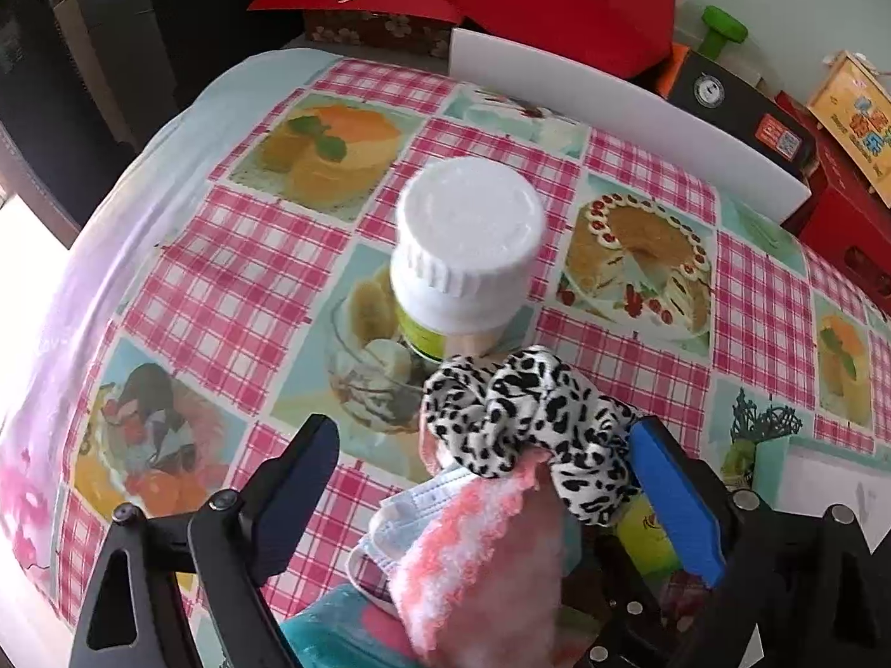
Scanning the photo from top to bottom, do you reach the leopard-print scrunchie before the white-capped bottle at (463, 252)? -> no
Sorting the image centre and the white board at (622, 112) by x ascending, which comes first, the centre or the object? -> the centre
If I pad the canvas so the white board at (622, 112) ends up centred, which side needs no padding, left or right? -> left
